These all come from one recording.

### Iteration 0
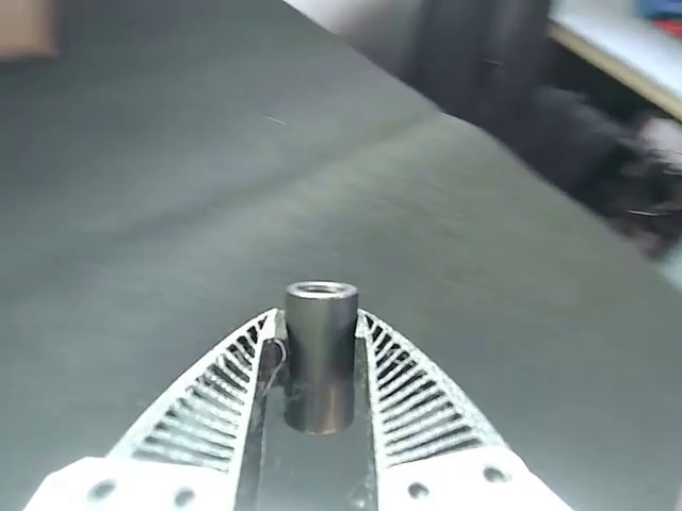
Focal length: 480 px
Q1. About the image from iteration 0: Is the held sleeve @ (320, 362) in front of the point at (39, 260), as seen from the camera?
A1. Yes


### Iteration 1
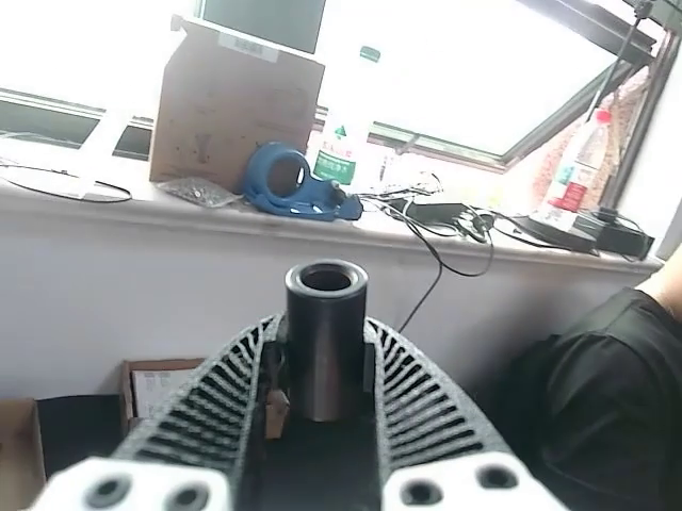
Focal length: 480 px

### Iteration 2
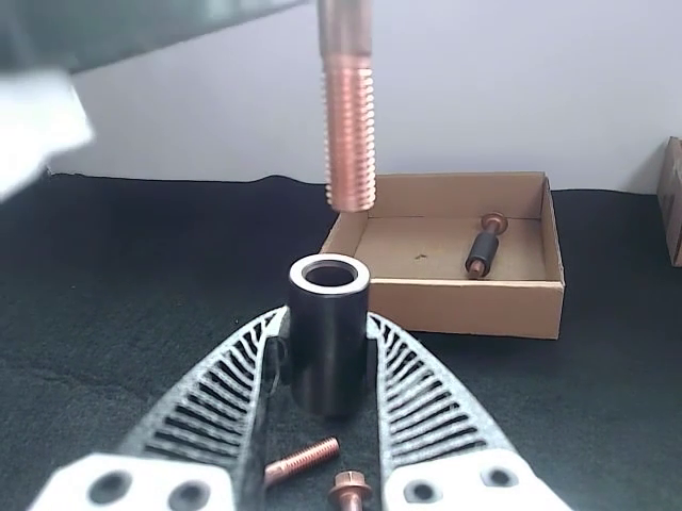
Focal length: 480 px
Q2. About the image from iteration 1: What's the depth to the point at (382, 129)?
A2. 92.4 centimetres

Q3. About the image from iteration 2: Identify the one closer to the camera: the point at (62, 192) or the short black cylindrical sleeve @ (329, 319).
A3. The short black cylindrical sleeve @ (329, 319)

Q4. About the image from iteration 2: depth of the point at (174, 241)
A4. 48.8 centimetres

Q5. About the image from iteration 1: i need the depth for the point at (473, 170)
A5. 108.4 centimetres

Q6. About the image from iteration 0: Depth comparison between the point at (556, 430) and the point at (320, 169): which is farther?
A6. The point at (320, 169)

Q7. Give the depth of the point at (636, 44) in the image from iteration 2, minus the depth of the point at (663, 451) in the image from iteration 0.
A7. 9.9 centimetres

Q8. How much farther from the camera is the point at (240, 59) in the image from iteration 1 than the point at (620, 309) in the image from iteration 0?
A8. 23.7 centimetres

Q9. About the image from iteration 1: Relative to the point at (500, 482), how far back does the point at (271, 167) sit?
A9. 55.8 centimetres

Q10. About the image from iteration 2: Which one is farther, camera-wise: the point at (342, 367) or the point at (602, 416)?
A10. The point at (602, 416)

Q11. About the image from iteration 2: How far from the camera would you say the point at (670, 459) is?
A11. 23.1 centimetres

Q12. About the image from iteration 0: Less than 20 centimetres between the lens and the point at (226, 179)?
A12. No

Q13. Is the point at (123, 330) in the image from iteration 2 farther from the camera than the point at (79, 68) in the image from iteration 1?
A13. No

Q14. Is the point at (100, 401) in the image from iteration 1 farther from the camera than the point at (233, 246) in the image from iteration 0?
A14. Yes

